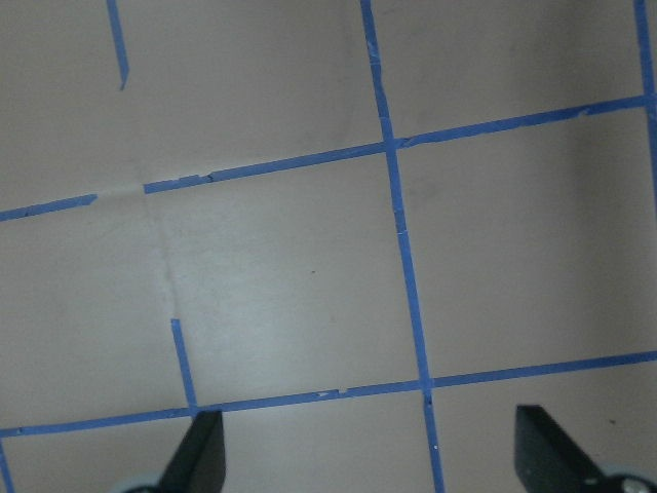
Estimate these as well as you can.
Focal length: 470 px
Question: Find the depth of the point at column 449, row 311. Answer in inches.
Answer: 18.5 in or so.

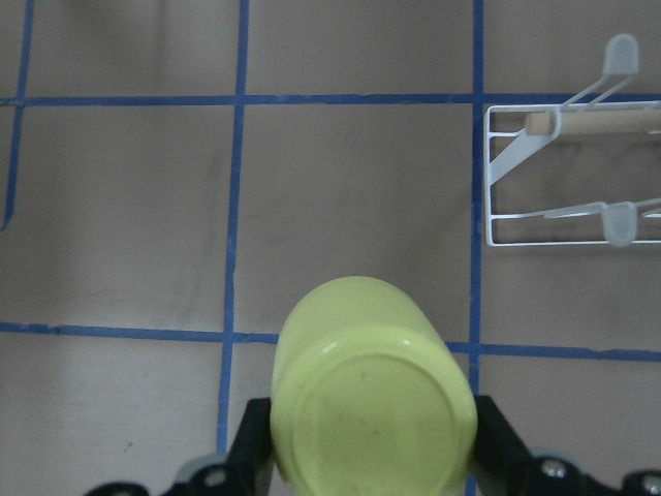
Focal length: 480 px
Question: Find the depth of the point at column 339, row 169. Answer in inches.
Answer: 18.6 in or so.

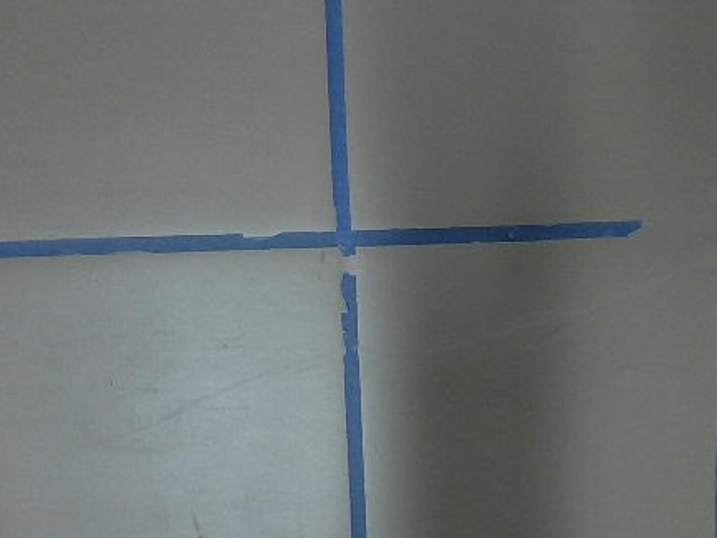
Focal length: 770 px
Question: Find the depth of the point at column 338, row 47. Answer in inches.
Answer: 18.5 in or so.

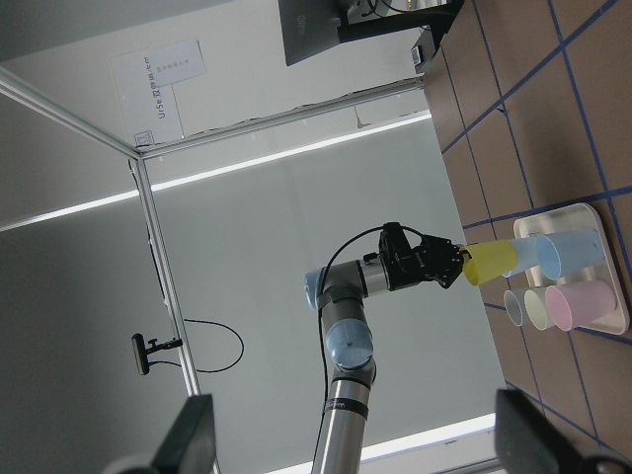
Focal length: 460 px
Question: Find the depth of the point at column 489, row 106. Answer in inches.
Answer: 39.6 in or so.

